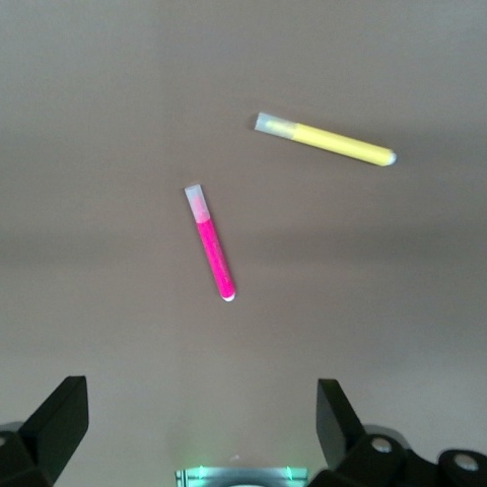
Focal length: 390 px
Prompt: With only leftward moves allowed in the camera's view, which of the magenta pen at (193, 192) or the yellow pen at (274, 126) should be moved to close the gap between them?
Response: the yellow pen

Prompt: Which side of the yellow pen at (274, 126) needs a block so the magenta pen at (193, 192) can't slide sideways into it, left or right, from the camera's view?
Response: left

